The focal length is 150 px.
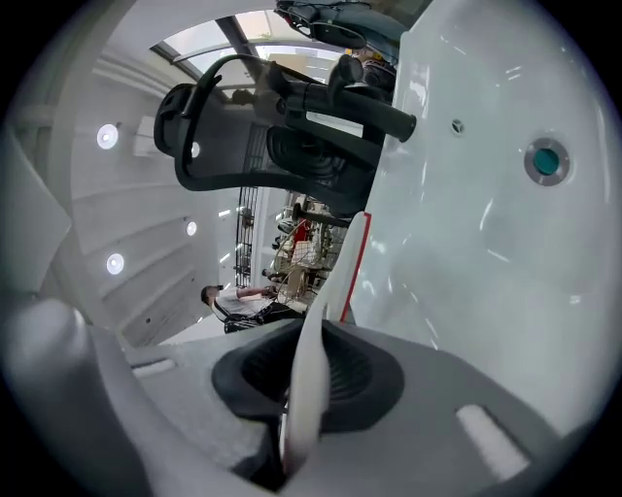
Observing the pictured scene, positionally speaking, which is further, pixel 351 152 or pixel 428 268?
pixel 351 152

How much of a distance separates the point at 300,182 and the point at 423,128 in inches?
13.54

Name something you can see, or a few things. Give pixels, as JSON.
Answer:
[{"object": "squeegee", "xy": [334, 277]}, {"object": "drain", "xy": [546, 162]}]

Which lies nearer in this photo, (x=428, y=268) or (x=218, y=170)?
(x=428, y=268)

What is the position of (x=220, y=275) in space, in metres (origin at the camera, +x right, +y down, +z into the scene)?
(-4.085, 1.223, 5.793)

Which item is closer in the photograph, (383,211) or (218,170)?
(383,211)

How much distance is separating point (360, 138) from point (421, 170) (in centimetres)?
25.4

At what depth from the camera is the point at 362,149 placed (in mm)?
329

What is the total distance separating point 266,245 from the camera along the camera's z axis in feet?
19.163

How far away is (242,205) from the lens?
224.07 inches

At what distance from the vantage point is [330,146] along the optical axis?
1.197ft

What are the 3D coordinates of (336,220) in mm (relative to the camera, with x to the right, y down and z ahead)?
(108, -120, 641)

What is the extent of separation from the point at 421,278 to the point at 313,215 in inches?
22.07

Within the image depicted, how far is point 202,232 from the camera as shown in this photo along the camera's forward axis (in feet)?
16.188

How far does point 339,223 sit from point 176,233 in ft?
19.596

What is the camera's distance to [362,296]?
0.223m

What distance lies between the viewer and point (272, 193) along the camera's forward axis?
530.8cm

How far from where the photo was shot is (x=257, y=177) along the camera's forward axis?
15.29 inches
